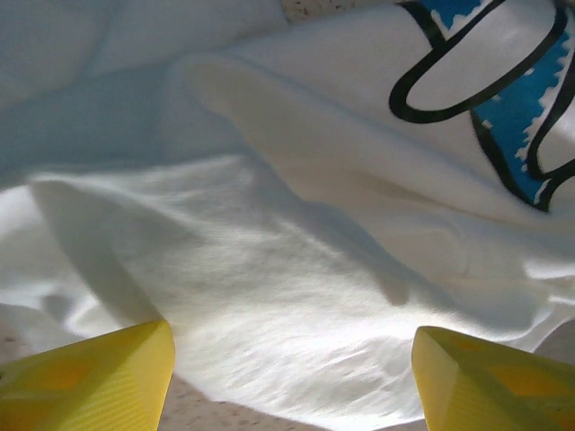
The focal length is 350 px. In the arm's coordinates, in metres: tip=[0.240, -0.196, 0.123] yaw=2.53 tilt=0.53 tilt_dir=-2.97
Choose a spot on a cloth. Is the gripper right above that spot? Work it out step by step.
Cloth: pixel (192, 181)
Spot straight below the gripper: (266, 313)
Error right in the picture ≈ -0.023 m
Error up in the picture ≈ 0.043 m
Picture right, in the arm's axes = (cos(yaw), sin(yaw)) = (cos(2.53), sin(2.53)) = (-0.819, 0.574)
Picture up, in the arm's axes = (-sin(yaw), cos(yaw)) = (-0.574, -0.819)
Move = error right × picture right + error up × picture up = -0.023 × (-0.819, 0.574) + 0.043 × (-0.574, -0.819) = (-0.006, -0.048) m
Goal = tip + move = (0.240, -0.196) + (-0.006, -0.048) = (0.234, -0.244) m
Distance to move = √((-0.006)² + (-0.048)²) = 0.048 m
Lined up (within 0.02 m)? 0.048 ≥ 0.02, so no
